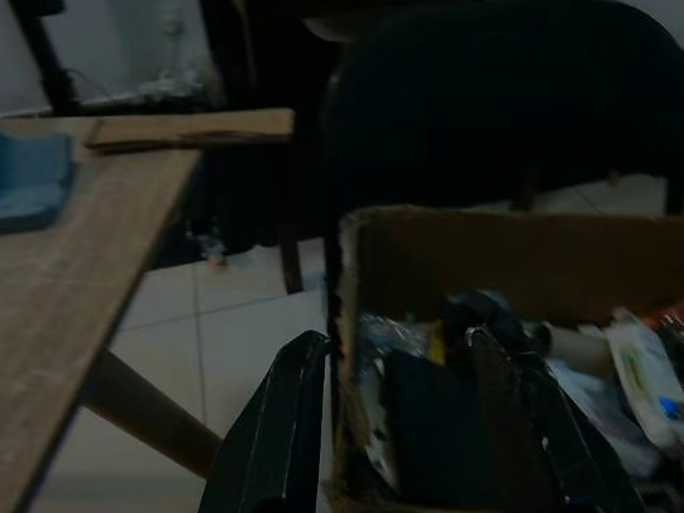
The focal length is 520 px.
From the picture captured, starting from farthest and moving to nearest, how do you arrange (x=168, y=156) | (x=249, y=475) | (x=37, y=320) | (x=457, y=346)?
(x=457, y=346), (x=168, y=156), (x=37, y=320), (x=249, y=475)

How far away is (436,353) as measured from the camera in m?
0.559

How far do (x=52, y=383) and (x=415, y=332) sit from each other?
16.34 inches

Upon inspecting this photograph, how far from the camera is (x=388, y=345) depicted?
57.6 centimetres

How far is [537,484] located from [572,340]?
521 millimetres

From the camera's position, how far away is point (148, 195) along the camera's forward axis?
1.138 feet

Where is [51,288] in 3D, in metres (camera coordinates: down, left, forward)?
(0.017, 0.149, 0.273)

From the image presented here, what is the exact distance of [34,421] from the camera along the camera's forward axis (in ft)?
0.703

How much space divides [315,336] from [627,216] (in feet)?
1.836

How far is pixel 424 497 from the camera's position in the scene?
39.0 centimetres

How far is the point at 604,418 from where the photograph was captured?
486mm

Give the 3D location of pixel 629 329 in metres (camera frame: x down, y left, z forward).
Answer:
(0.077, -0.304, 0.547)

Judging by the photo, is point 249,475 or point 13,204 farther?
point 13,204

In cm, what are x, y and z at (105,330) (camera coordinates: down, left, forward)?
(3.5, 11.1, 24.9)

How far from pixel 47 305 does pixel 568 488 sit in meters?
0.264

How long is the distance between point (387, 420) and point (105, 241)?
0.273 meters

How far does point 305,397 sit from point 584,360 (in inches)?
20.85

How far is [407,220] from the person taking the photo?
580 mm

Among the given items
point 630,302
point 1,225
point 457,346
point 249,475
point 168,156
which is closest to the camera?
point 249,475

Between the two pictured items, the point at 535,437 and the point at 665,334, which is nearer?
the point at 535,437

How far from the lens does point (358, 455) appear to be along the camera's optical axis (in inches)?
15.02

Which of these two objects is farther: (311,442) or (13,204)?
(13,204)

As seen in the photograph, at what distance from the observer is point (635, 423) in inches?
18.98
